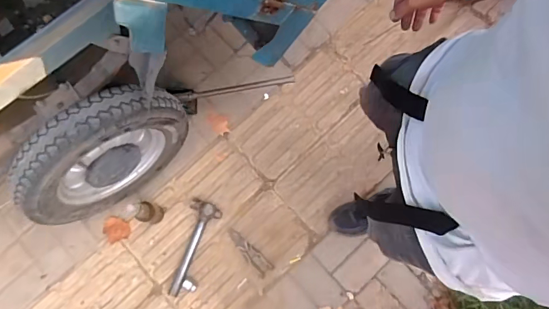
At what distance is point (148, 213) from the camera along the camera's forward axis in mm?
1221

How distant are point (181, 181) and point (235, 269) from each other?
0.344m

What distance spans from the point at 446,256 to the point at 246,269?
907 millimetres

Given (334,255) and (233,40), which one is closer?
(334,255)

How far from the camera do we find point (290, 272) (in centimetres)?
129.7

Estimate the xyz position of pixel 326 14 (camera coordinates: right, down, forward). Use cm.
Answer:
(18.7, -50.7, 147.6)

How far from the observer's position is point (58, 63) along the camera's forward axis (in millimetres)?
917

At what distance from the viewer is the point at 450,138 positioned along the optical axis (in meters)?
0.429

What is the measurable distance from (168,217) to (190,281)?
0.720 feet

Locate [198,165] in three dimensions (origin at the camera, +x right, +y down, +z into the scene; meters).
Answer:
(-0.260, 0.037, 1.392)

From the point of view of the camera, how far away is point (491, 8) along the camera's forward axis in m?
1.447

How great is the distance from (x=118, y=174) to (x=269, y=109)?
0.547m

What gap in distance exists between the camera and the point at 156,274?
51.90 inches

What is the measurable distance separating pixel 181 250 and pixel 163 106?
1.710 feet

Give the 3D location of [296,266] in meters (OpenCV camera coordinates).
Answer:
(0.070, 0.357, 1.302)

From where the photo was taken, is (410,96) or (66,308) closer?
(410,96)

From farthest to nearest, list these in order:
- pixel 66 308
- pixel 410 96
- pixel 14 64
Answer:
1. pixel 66 308
2. pixel 14 64
3. pixel 410 96

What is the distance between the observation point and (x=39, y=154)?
893mm

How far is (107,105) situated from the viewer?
0.935 m

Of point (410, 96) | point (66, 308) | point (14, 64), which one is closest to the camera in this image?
point (410, 96)

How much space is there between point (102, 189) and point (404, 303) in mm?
985

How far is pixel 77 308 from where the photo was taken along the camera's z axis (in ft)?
4.262
